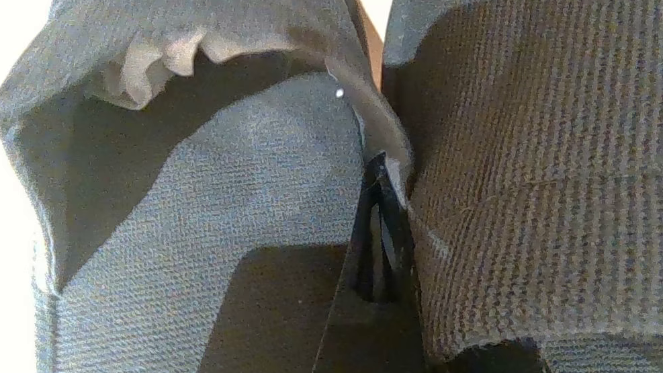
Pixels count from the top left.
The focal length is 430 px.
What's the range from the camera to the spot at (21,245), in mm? 256 millimeters.
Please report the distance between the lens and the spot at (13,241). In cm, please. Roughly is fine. 26 centimeters.
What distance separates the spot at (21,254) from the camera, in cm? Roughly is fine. 26 centimeters.
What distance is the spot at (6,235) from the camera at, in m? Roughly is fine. 0.26 meters.
